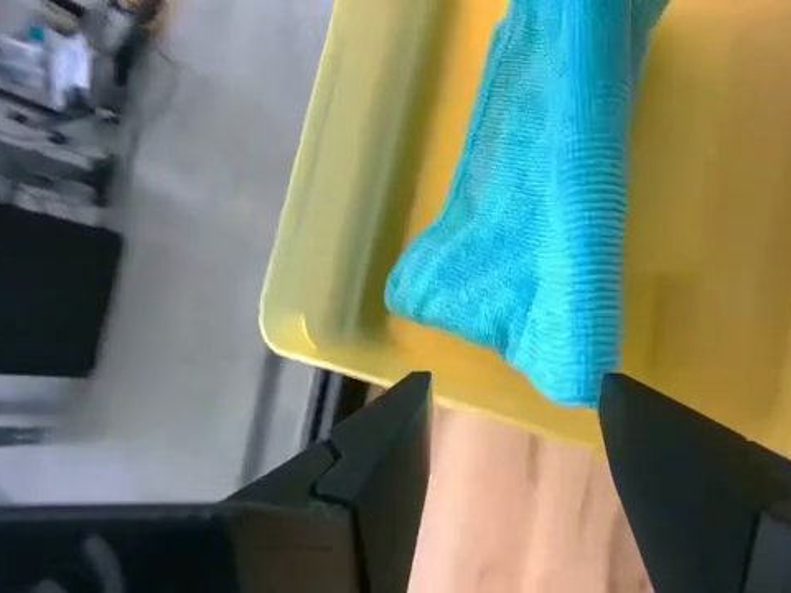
Measured against the claw, the translucent yellow bin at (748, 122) lies right.
Measured from the fingertips, the teal towel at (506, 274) is 9cm away.
For the jaws to point directly at the translucent yellow bin, the camera frame direction is up.
The approach-axis offset between the TCP and the translucent yellow bin is 10cm.
